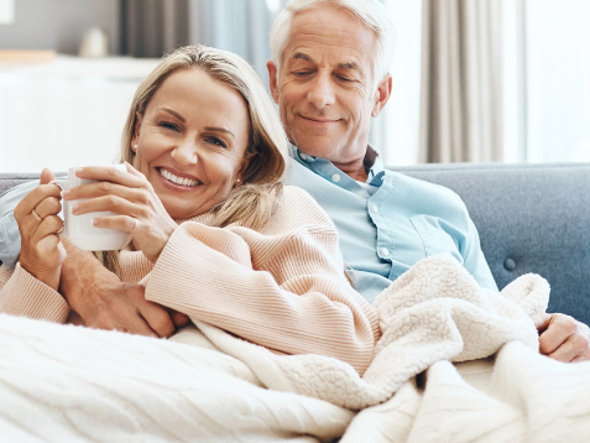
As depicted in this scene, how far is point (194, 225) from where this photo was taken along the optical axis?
116 centimetres

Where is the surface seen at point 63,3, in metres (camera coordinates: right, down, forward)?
(-1.22, -1.16, 5.10)

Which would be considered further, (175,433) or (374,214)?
(374,214)

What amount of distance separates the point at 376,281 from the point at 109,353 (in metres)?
0.62

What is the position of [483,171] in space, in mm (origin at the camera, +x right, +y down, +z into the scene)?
(336, -90, 1820)

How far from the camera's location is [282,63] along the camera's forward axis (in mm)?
1634

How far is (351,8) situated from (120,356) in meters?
0.88

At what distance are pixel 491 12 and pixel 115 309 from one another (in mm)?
2471

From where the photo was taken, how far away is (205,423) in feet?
2.74

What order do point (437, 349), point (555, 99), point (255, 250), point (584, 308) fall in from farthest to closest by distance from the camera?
point (555, 99)
point (584, 308)
point (255, 250)
point (437, 349)

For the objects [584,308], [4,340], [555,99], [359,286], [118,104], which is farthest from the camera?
[118,104]

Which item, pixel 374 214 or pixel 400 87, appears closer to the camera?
pixel 374 214

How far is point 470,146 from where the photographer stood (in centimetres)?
338

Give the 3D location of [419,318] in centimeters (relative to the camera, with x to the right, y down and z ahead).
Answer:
(13, 10, 104)

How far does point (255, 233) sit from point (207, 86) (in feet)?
0.79

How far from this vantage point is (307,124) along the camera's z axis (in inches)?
62.3

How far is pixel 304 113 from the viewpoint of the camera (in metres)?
1.58

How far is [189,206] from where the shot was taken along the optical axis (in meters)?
1.31

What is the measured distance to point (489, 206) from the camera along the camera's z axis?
176cm

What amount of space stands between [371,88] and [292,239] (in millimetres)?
502

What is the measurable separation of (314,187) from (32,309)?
1.79 ft

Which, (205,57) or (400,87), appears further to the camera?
(400,87)

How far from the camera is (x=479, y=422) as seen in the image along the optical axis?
87cm
